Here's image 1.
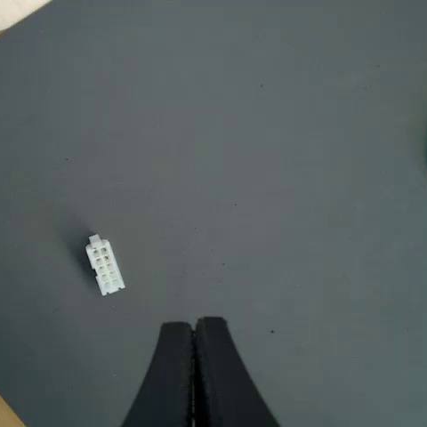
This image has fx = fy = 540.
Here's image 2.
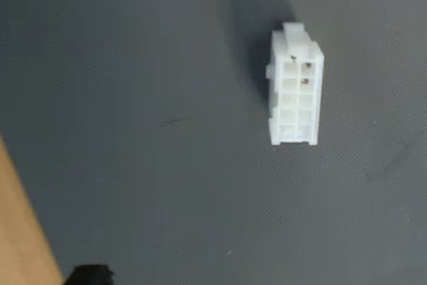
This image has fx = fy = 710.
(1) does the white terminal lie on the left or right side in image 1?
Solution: Left.
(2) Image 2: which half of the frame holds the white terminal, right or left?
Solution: Right.
